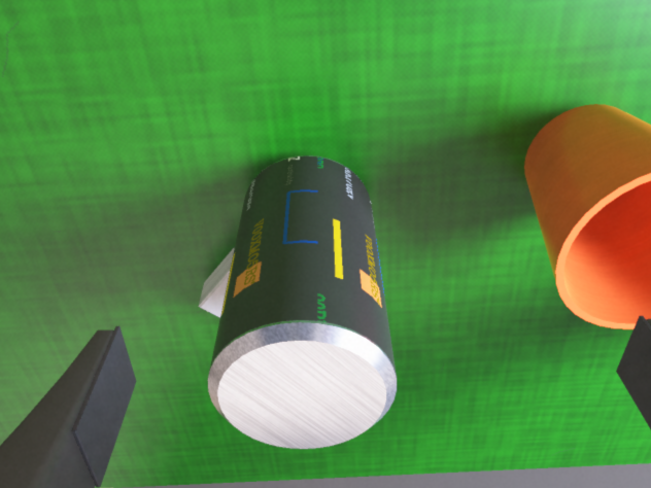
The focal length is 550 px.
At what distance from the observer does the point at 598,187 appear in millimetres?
199

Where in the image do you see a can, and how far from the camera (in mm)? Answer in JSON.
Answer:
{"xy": [304, 311], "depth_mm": 178}

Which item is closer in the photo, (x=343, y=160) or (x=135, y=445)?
(x=343, y=160)

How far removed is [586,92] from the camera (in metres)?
0.25

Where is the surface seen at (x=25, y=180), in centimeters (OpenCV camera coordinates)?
(-15.1, -3.2, 27.7)

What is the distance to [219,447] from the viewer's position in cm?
41.4

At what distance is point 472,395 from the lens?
38.1 cm

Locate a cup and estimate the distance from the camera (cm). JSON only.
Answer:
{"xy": [575, 189], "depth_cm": 21.1}

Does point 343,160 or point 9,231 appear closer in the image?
point 343,160

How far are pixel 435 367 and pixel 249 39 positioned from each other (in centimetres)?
23.5

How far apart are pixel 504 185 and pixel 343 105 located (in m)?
0.09

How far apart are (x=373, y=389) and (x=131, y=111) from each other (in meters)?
0.17

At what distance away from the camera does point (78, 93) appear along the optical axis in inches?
9.87

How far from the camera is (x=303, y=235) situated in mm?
212

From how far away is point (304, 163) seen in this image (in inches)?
10.21

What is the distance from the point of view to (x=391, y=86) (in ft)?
0.82

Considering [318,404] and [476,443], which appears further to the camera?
[476,443]

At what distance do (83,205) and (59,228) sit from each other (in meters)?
0.02

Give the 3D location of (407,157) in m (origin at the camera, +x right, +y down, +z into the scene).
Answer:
(0.040, -0.043, 0.272)
